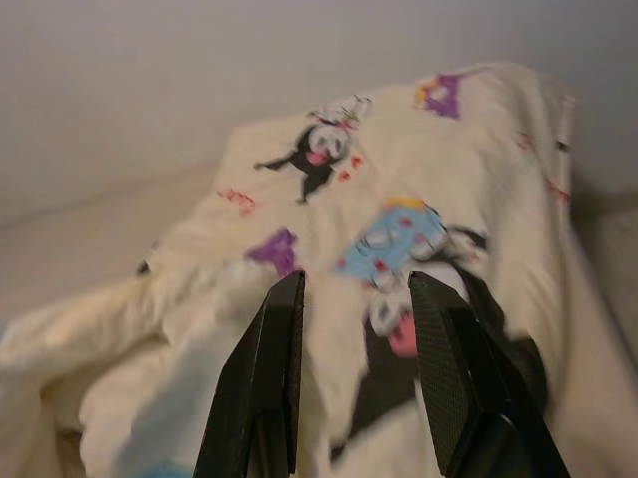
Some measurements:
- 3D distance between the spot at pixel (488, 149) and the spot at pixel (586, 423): 31 centimetres
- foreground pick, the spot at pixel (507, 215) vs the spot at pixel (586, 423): The spot at pixel (586, 423)
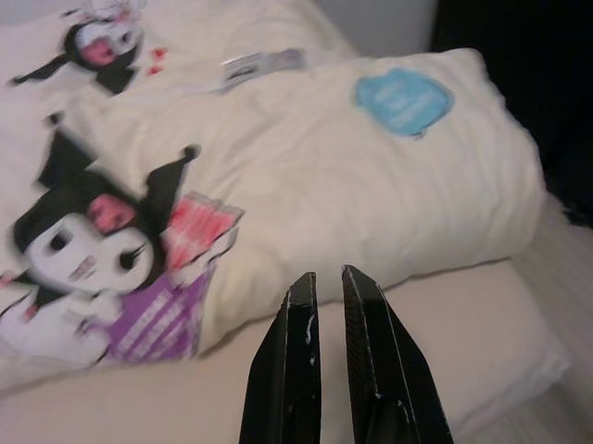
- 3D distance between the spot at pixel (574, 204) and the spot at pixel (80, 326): 104 centimetres
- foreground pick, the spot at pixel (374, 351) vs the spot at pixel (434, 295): The spot at pixel (374, 351)
